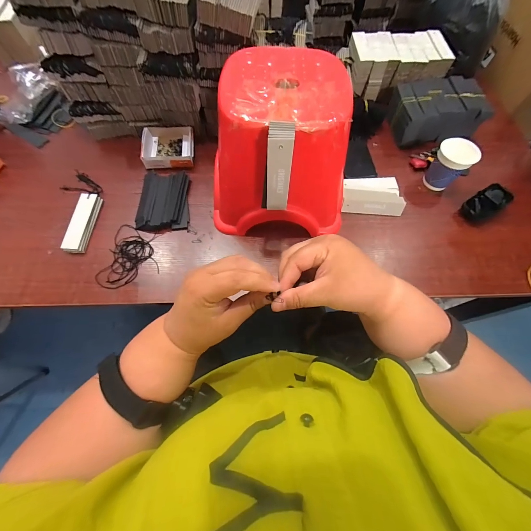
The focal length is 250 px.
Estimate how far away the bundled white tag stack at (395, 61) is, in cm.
65.5
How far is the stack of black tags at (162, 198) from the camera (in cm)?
53.3
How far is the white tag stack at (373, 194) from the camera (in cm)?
55.6
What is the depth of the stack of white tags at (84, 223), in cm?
51.3
